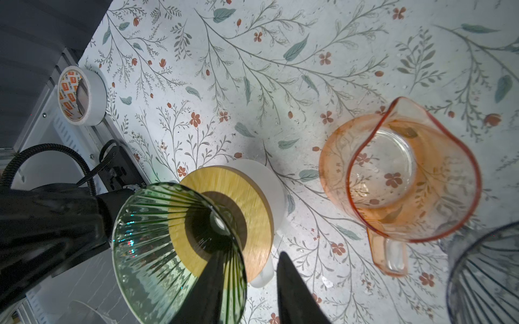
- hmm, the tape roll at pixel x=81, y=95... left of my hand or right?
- Left
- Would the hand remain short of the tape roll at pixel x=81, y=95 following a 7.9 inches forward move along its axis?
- Yes
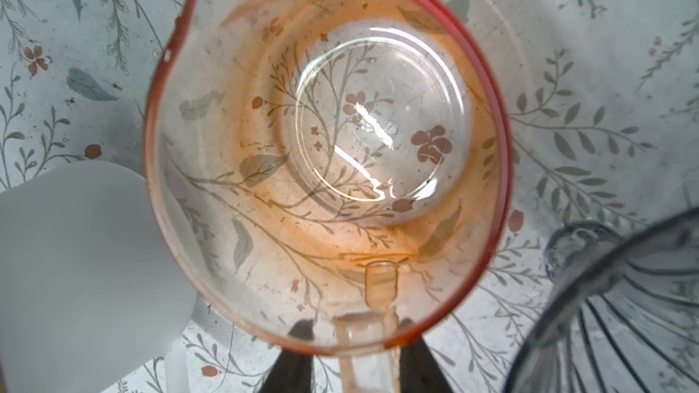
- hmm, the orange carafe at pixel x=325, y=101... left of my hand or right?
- Left
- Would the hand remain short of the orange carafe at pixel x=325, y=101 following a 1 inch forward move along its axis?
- Yes
